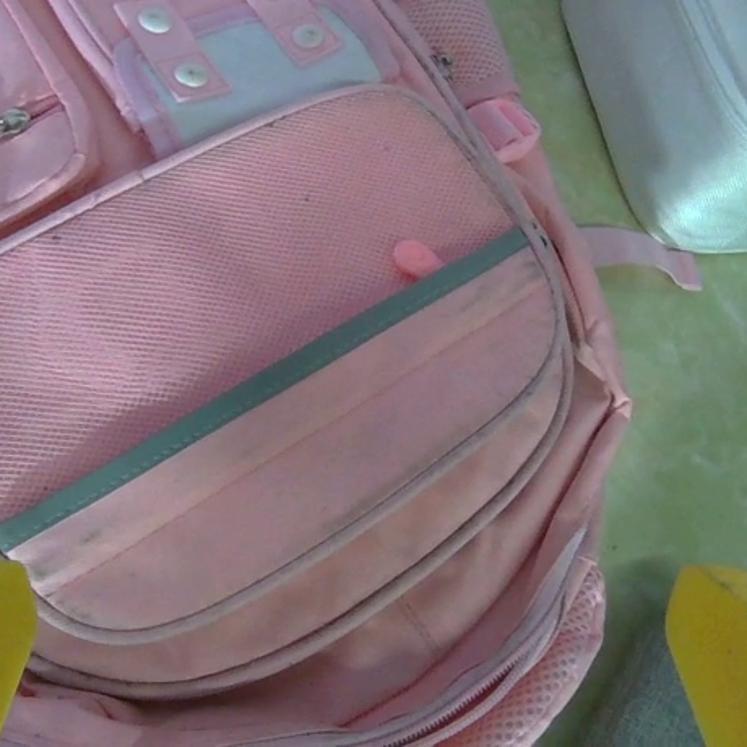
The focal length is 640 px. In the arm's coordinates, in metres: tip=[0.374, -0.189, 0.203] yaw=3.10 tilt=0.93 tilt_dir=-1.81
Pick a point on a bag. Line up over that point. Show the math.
Bag: at (289, 512)
Going straight down, the gripper lands at: (257, 590)
Gap right in the picture ≈ 0.009 m
Gap up in the picture ≈ 0.024 m
Picture right, in the arm's axes = (cos(yaw), sin(yaw)) = (cos(3.10), sin(3.10)) = (-0.999, 0.042)
Picture up, in the arm's axes = (-sin(yaw), cos(yaw)) = (-0.042, -0.999)
Move = gap right × picture right + gap up × picture up = 0.009 × (-0.999, 0.042) + 0.024 × (-0.042, -0.999) = (-0.010, -0.024) m
Target = tip + move = (0.374, -0.189) + (-0.010, -0.024) = (0.364, -0.213) m
Distance to move = √((-0.010)² + (-0.024)²) = 0.026 m
Lined up to begin with (within 0.02 m)? 0.026 ≥ 0.02, so no
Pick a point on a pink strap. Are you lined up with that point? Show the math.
Pink strap: at (611, 244)
Going straight down, the gripper lands at: (257, 590)
Gap right in the picture ≈ 0.195 m
Gap up in the picture ≈ 0.191 m
Picture right, in the arm's axes = (cos(yaw), sin(yaw)) = (cos(3.10), sin(3.10)) = (-0.999, 0.042)
Picture up, in the arm's axes = (-sin(yaw), cos(yaw)) = (-0.042, -0.999)
Move = gap right × picture right + gap up × picture up = 0.195 × (-0.999, 0.042) + 0.191 × (-0.042, -0.999) = (-0.203, -0.183) m
Target = tip + move = (0.374, -0.189) + (-0.203, -0.183) = (0.171, -0.372) m
Distance to move = √((-0.203)² + (-0.183)²) = 0.273 m
Lined up (within 0.02 m)? 0.273 ≥ 0.02, so no
